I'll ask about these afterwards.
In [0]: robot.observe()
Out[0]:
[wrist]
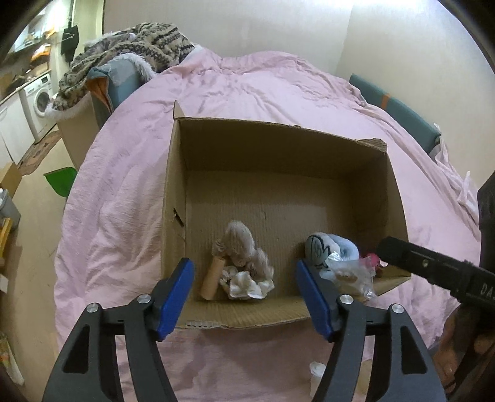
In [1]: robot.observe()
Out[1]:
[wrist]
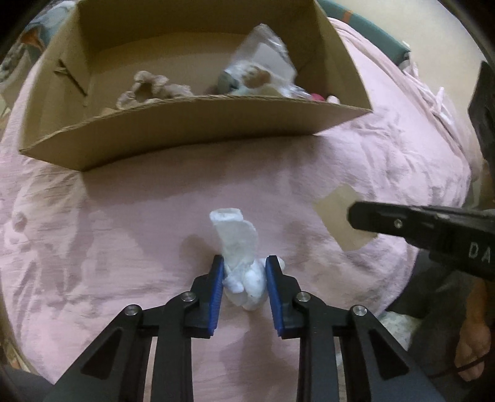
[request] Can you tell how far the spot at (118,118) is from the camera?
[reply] 7.7 cm
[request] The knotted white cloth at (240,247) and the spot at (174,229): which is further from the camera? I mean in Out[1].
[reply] The spot at (174,229)
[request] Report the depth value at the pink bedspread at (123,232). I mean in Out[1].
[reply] 12.7 cm
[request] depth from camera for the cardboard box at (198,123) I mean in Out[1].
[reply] 12.1 cm
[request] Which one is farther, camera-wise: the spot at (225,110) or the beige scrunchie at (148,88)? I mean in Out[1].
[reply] The beige scrunchie at (148,88)
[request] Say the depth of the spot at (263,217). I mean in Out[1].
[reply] 15.5 cm
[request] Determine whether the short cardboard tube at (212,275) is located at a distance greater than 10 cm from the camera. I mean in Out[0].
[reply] Yes
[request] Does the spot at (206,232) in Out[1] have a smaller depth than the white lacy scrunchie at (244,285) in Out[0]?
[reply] Yes
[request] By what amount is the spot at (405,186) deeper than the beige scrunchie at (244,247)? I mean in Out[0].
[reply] 23.3 cm
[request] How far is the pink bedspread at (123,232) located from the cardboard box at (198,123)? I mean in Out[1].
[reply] 10.0 cm
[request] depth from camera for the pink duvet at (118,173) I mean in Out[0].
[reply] 28.3 cm
